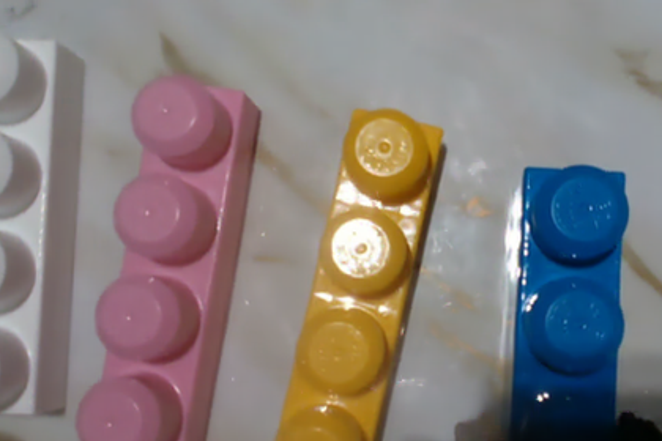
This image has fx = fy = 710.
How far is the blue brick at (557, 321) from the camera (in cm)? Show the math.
Physical span ≈ 3.0 cm
Endpoints: (517, 319), (622, 325)
Span in the image = sqrt((622 - 517)^2 + (325 - 319)^2) = 105 px
Distance from the camera = focal length * physical span / span in the image = 710 * 3.0 / 105 = 20.3 cm
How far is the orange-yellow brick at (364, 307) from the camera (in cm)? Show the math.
Physical span ≈ 3.1 cm
Endpoints: (312, 296), (405, 317)
Span in the image = sqrt((405 - 312)^2 + (317 - 296)^2) = 95 px
Distance from the camera = focal length * physical span / span in the image = 710 * 3.1 / 95 = 23.2 cm
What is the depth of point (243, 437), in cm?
25.3
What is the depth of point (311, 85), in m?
0.26
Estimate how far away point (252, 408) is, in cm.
25.3
